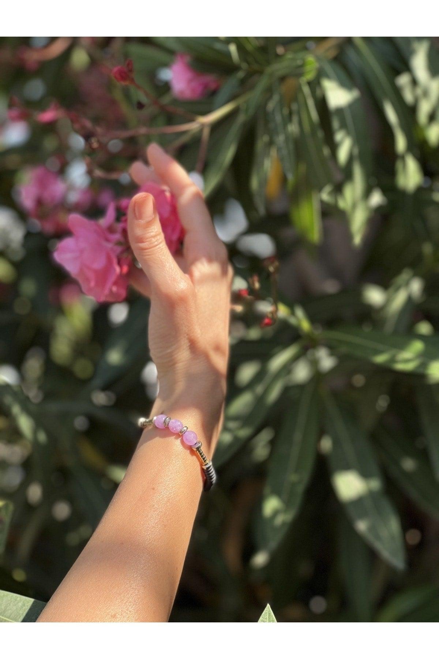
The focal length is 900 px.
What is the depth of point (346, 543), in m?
0.834
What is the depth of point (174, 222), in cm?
56.7
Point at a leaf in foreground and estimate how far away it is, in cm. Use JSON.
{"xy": [289, 465], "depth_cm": 72.5}
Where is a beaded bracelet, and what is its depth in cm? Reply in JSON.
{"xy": [187, 440], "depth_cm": 48.7}
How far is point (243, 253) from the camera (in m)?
0.931
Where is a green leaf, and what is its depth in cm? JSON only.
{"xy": [349, 144], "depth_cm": 68.3}
